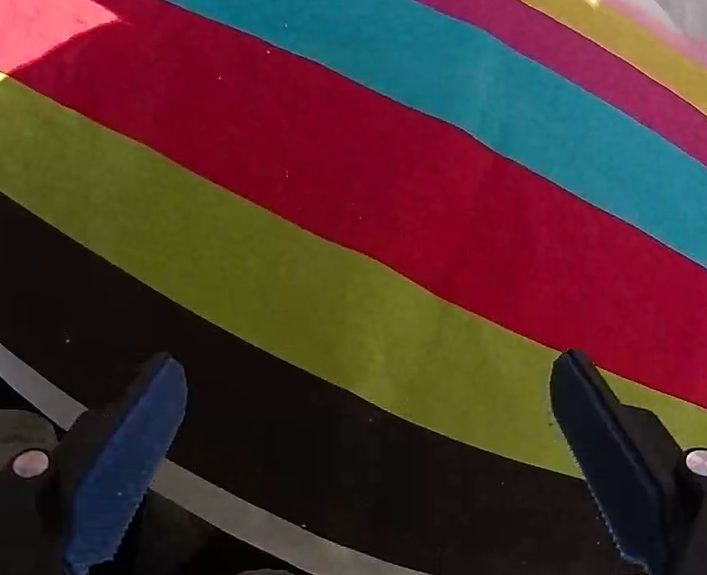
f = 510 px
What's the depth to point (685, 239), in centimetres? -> 19.9
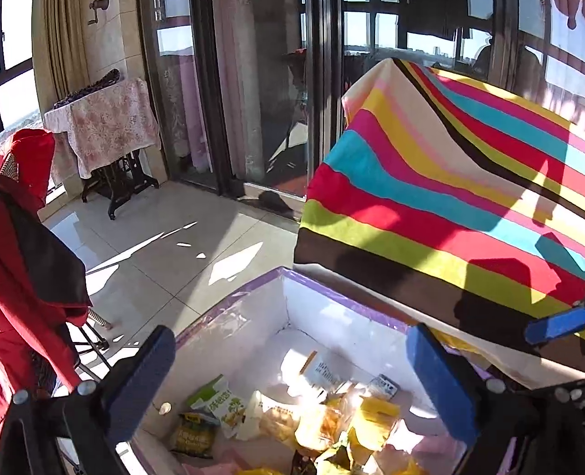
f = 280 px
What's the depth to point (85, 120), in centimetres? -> 102.6
